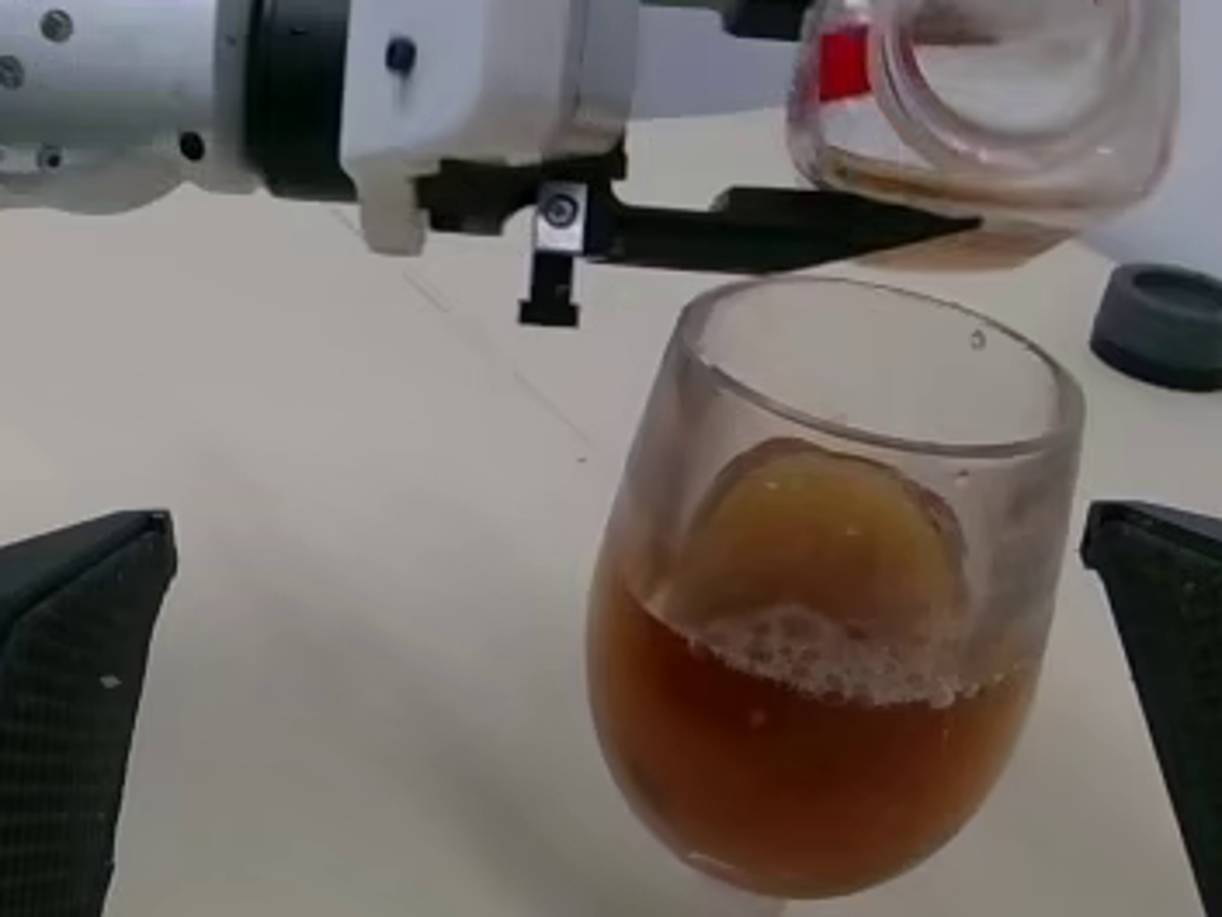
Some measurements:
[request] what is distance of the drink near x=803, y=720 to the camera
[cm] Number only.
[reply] 20.8
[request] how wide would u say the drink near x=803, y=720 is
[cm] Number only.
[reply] 6.4
